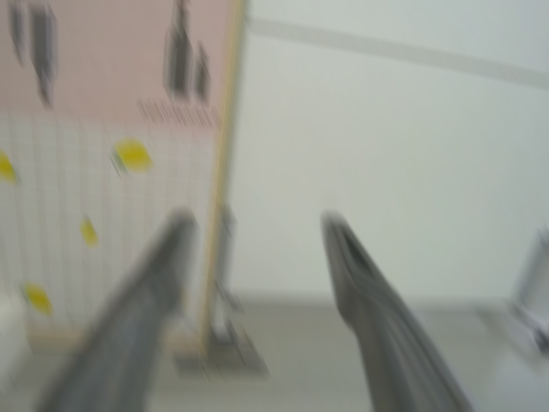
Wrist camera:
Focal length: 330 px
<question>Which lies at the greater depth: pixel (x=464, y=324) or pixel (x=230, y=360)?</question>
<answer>Pixel (x=464, y=324).</answer>
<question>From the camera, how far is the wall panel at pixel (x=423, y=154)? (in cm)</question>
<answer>103.4cm.</answer>
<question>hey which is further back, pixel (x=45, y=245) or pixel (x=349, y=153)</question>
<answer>Pixel (x=349, y=153).</answer>
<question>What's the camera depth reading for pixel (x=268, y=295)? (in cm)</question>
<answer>113.5cm.</answer>
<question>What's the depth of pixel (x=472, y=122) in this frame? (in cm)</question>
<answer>102.4cm.</answer>
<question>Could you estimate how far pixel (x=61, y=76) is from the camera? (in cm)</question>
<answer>65.0cm.</answer>
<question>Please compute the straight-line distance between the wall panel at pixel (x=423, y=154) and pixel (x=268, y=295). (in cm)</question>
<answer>66.4cm.</answer>
